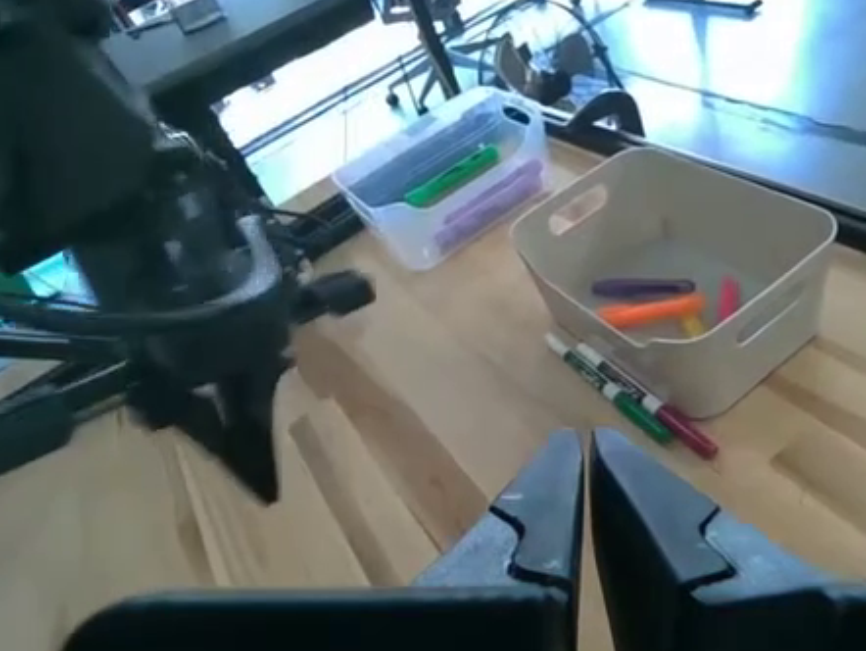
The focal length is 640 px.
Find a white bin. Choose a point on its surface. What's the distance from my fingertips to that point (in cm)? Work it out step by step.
Where the fingertips would meet: at (591, 452), depth ≈ 10.9 cm
White bin: at (678, 265), depth ≈ 50.8 cm
Ahead = object depth - fingertip depth = 50.8 - 10.9 = 39.9 cm
Right of the fingertips ≈ 10.8 cm
Down from the fingertips ≈ -8.1 cm
Total distance = sqrt(ahead^2 + right^2 + down^2) = sqrt(39.9^2 + 10.8^2 + (-8.1)^2) = 42.1 cm
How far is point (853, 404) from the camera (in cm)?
37.8
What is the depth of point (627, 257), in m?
0.53
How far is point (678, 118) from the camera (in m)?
2.56
